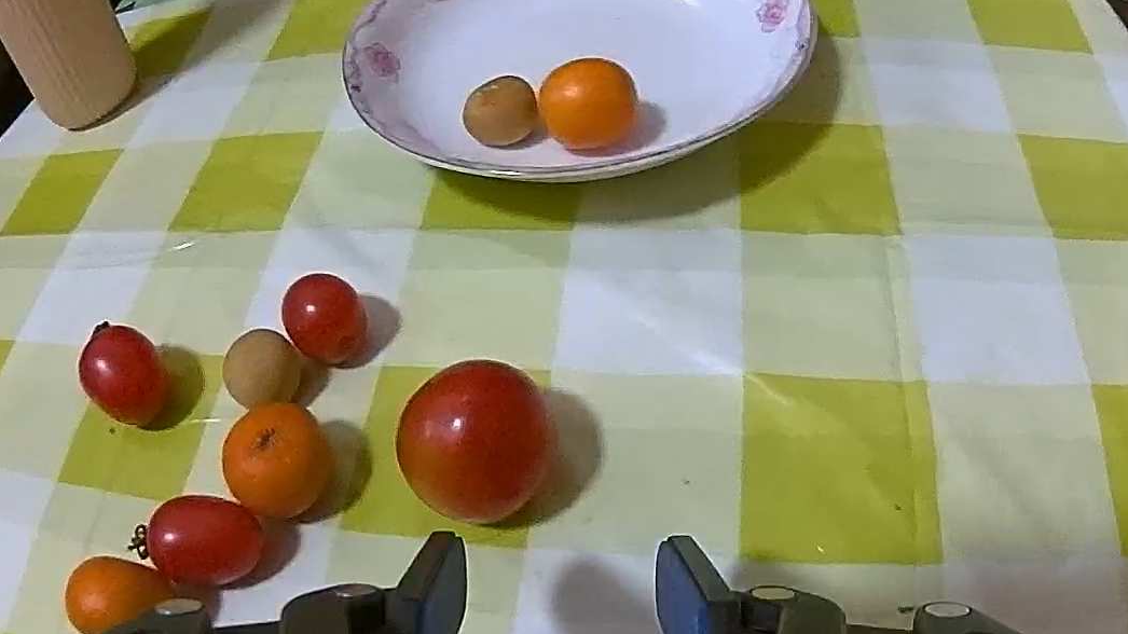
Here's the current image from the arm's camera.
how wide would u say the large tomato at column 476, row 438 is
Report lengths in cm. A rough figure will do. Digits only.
4
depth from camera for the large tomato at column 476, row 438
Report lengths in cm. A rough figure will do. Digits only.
19
